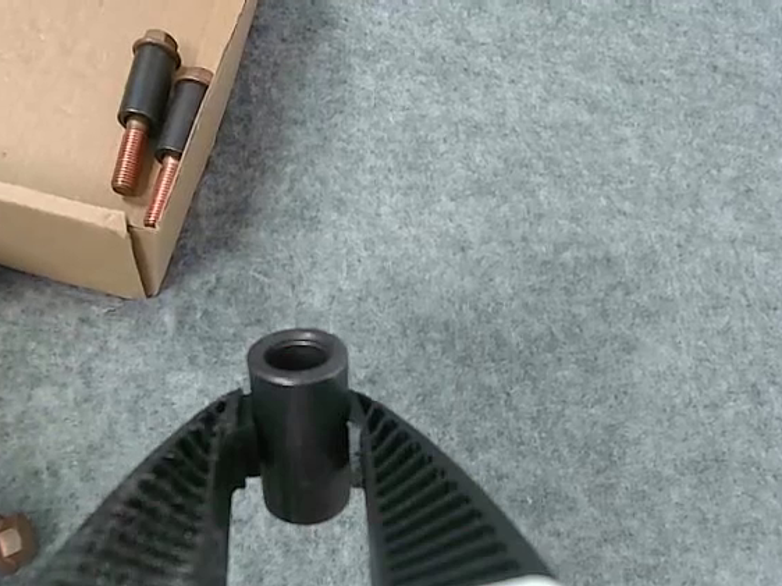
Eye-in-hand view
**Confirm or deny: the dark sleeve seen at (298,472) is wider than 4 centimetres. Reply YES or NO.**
NO.

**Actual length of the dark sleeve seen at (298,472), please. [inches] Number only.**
1.6

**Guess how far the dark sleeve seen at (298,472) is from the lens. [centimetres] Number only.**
12.7

